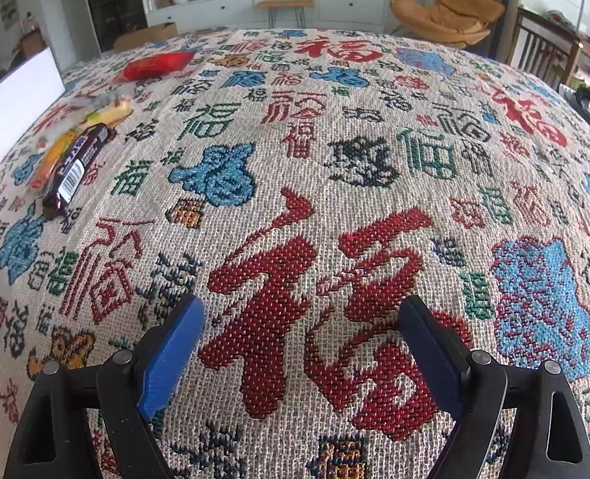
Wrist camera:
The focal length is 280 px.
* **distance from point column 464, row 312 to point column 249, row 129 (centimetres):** 18
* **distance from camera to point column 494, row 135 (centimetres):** 19
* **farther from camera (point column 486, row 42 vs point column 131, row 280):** point column 486, row 42
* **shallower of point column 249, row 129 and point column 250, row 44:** point column 249, row 129
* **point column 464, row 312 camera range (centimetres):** 11
